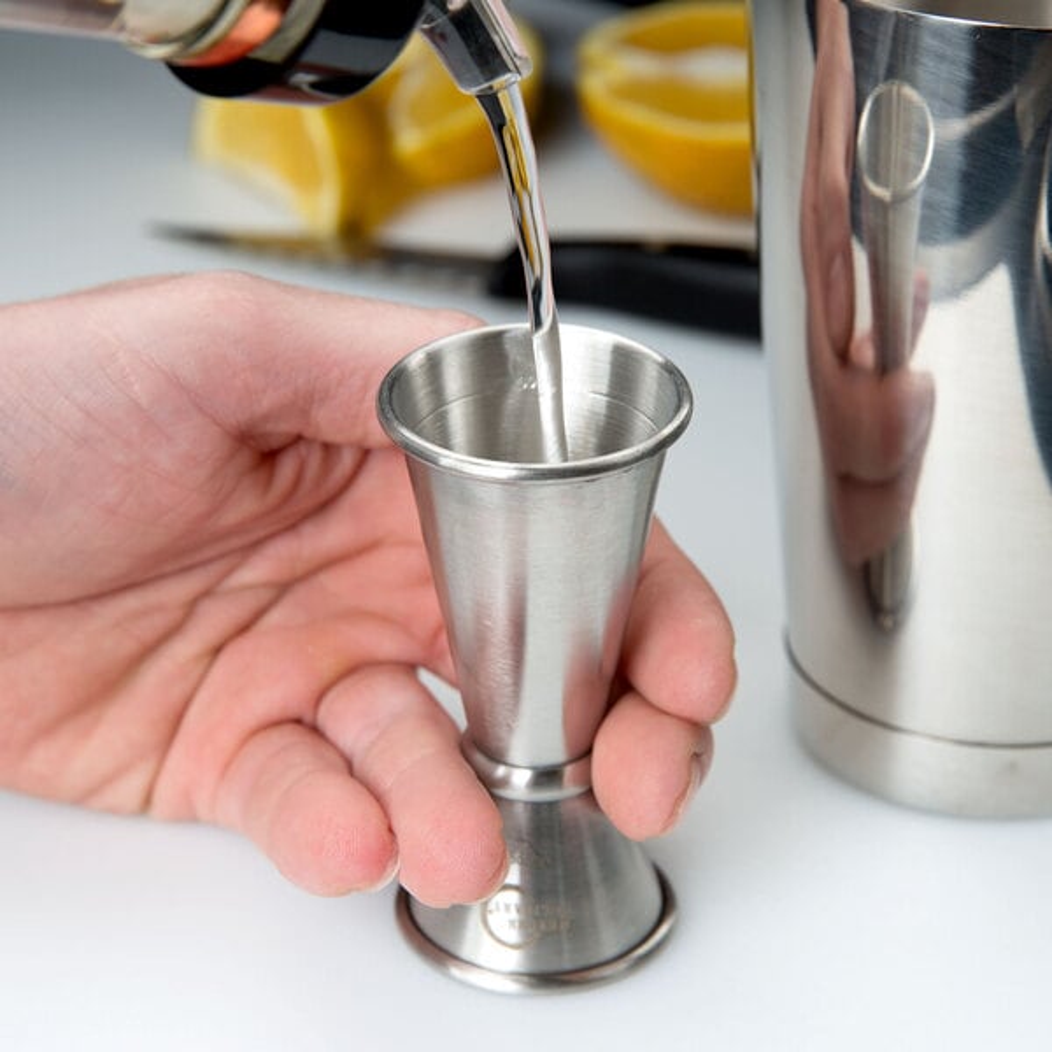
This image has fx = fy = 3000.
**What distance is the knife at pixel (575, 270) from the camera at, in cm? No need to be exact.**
61 cm

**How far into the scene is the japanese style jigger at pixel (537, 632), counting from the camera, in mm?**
411 mm

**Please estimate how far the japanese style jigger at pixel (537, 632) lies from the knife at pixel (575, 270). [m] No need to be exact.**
0.21 m

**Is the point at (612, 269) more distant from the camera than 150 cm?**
No

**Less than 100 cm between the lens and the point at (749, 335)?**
Yes

